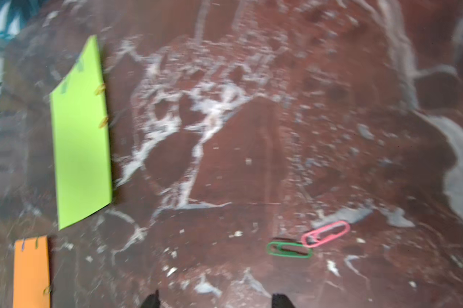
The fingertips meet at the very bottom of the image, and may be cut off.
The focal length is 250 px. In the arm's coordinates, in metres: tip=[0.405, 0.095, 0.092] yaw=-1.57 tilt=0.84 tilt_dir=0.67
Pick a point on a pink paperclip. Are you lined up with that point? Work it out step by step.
Pink paperclip: pixel (326, 233)
Going straight down, the gripper lands at: (286, 268)
Offset right in the picture ≈ 0.027 m
Offset up in the picture ≈ 0.022 m
Picture right, in the arm's axes = (cos(yaw), sin(yaw)) = (cos(-1.57), sin(-1.57)) = (0.001, -1.000)
Picture up, in the arm's axes = (-sin(yaw), cos(yaw)) = (1.000, 0.001)
Move = offset right × picture right + offset up × picture up = 0.027 × (0.001, -1.000) + 0.022 × (1.000, 0.001) = (0.022, -0.027) m
Goal = tip + move = (0.405, 0.095) + (0.022, -0.027) = (0.427, 0.068) m
Distance to move = √(0.022² + (-0.027)²) = 0.035 m
Lined up (within 0.02 m)? 0.035 ≥ 0.02, so no
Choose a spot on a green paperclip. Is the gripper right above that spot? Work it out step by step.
Green paperclip: pixel (289, 250)
Going straight down, the gripper lands at: (286, 268)
Offset right in the picture ≈ 0.003 m
Offset up in the picture ≈ 0.011 m
Picture right, in the arm's axes = (cos(yaw), sin(yaw)) = (cos(-1.57), sin(-1.57)) = (0.001, -1.000)
Picture up, in the arm's axes = (-sin(yaw), cos(yaw)) = (1.000, 0.001)
Move = offset right × picture right + offset up × picture up = 0.003 × (0.001, -1.000) + 0.011 × (1.000, 0.001) = (0.011, -0.003) m
Goal = tip + move = (0.405, 0.095) + (0.011, -0.003) = (0.416, 0.092) m
Distance to move = √(0.011² + (-0.003)²) = 0.011 m
Lined up (within 0.02 m)? 0.011 < 0.02, so yes
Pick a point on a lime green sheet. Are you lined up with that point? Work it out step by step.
Lime green sheet: pixel (81, 149)
Going straight down, the gripper lands at: (286, 268)
Offset right in the picture ≈ -0.273 m
Offset up in the picture ≈ 0.109 m
Picture right, in the arm's axes = (cos(yaw), sin(yaw)) = (cos(-1.57), sin(-1.57)) = (0.001, -1.000)
Picture up, in the arm's axes = (-sin(yaw), cos(yaw)) = (1.000, 0.001)
Move = offset right × picture right + offset up × picture up = -0.273 × (0.001, -1.000) + 0.109 × (1.000, 0.001) = (0.109, 0.273) m
Goal = tip + move = (0.405, 0.095) + (0.109, 0.273) = (0.514, 0.368) m
Distance to move = √(0.109² + 0.273²) = 0.294 m
Lined up (within 0.02 m)? 0.294 ≥ 0.02, so no
